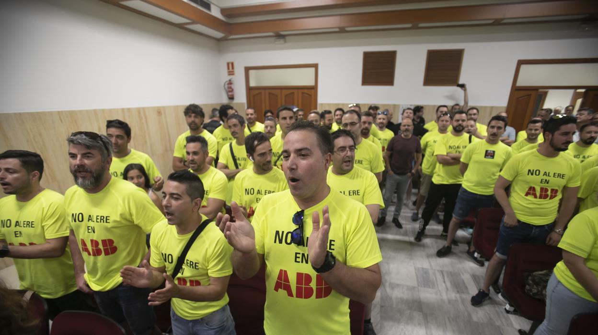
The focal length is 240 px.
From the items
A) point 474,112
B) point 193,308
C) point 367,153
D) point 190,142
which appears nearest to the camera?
point 193,308

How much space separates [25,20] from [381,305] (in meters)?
6.16

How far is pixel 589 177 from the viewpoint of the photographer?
232 cm

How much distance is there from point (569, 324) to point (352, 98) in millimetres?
6548

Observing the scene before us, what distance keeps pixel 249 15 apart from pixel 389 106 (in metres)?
4.93

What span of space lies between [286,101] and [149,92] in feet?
13.1

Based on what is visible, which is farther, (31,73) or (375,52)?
(375,52)

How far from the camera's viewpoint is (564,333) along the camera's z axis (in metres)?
1.63

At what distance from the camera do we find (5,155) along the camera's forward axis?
1781 millimetres

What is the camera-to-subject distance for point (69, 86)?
13.2 feet

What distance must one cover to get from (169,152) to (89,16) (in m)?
3.07

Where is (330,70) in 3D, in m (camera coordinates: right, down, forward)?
(0.97, -2.98, 7.26)

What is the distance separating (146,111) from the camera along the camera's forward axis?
5434mm

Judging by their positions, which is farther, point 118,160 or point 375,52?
point 375,52

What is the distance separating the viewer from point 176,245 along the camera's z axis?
153cm

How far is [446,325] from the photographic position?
2379mm

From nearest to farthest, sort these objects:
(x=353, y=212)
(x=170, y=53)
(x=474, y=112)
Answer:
(x=353, y=212)
(x=474, y=112)
(x=170, y=53)

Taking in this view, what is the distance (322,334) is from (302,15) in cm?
751

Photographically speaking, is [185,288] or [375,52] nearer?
[185,288]

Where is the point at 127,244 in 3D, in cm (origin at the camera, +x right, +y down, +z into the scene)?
(-131, 58, 179)

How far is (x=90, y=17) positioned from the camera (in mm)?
4215

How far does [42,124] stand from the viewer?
366cm

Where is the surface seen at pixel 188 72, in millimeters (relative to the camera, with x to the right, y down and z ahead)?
(-3139, -2678, 6680)
